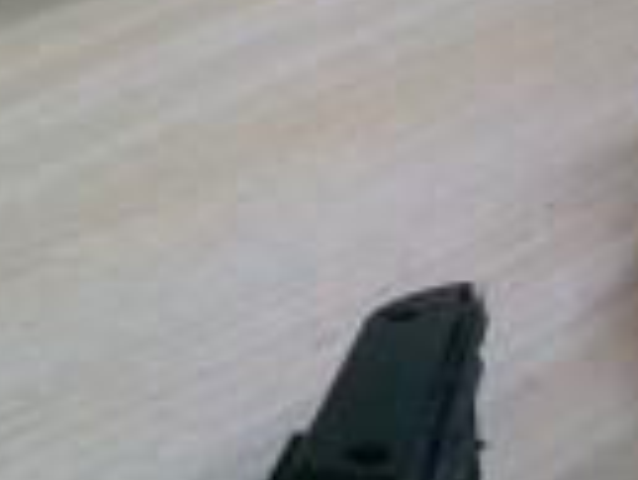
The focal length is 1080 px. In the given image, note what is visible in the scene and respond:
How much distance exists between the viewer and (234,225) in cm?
14.4

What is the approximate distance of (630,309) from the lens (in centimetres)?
13.6

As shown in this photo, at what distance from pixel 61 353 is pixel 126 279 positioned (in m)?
0.012

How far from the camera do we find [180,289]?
13.8 cm

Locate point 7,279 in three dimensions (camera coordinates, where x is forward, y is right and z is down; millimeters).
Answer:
(138, -35, 5)

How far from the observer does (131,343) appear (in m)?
0.133

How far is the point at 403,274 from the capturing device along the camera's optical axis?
0.139 meters

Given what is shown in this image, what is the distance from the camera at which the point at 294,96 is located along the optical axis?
15.8 centimetres

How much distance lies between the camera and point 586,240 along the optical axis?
0.143 metres

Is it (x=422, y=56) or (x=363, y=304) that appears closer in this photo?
(x=363, y=304)

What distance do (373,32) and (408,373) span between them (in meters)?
0.092

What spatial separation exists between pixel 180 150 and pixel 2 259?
0.086ft

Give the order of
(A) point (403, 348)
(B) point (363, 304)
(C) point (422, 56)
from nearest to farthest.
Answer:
(A) point (403, 348), (B) point (363, 304), (C) point (422, 56)

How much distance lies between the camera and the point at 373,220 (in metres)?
0.145

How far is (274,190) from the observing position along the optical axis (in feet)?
0.484

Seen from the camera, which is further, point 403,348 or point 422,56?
point 422,56

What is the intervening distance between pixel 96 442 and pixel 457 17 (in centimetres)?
8.5

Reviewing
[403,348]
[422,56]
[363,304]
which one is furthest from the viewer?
[422,56]

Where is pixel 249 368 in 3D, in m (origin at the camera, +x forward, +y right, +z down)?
(0.131, -0.007, 0.015)

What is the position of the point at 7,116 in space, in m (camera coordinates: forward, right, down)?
(0.154, -0.039, -0.016)

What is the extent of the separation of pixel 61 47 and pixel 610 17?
8.2 cm

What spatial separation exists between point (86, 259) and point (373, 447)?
73 millimetres
